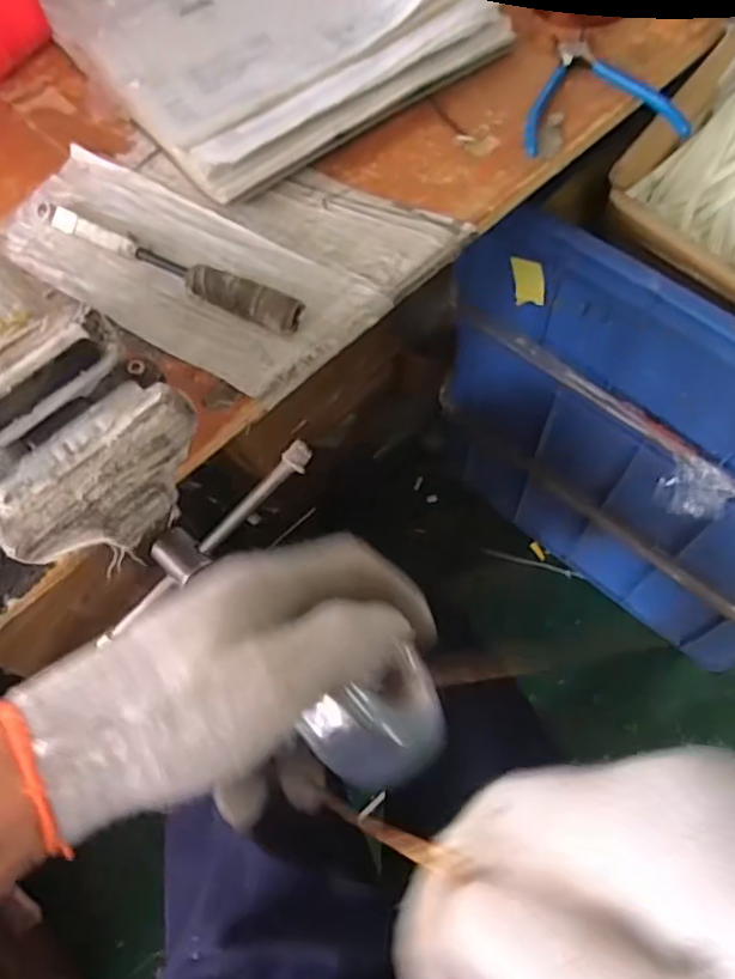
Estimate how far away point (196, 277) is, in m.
0.51
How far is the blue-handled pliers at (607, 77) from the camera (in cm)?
58.1
